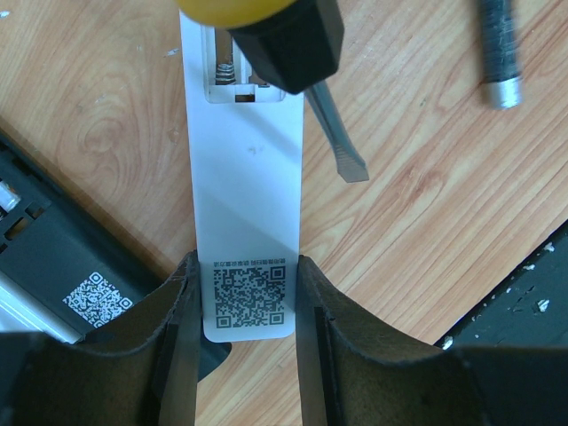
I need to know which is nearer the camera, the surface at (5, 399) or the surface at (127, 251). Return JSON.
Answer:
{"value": "surface at (5, 399)"}
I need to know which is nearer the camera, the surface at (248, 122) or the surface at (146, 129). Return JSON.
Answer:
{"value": "surface at (248, 122)"}
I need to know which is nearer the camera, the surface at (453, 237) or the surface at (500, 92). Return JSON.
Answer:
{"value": "surface at (500, 92)"}
